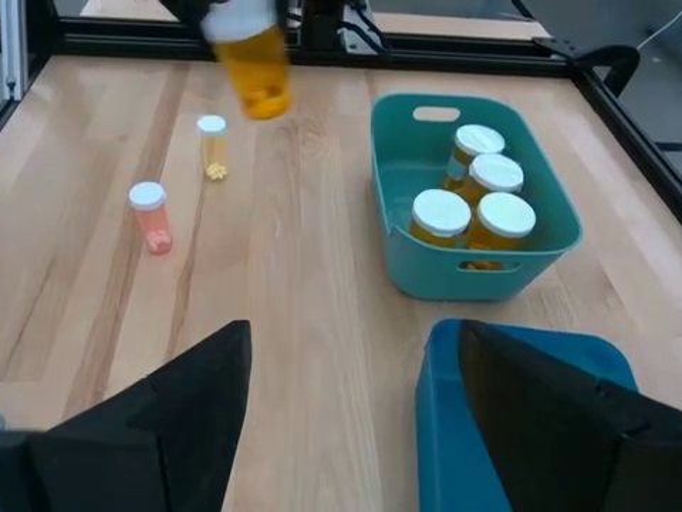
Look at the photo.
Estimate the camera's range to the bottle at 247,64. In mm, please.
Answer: The bottle at 247,64 sits about 285 millimetres away.
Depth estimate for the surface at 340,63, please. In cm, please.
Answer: Close to 63.1 centimetres.
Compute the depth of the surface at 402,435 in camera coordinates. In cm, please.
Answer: Looks like 31.5 centimetres.
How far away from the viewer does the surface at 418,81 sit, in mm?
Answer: Depth: 632 millimetres.
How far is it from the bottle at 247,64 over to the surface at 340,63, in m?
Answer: approx 0.379 metres
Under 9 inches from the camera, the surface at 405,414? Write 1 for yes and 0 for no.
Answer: 0
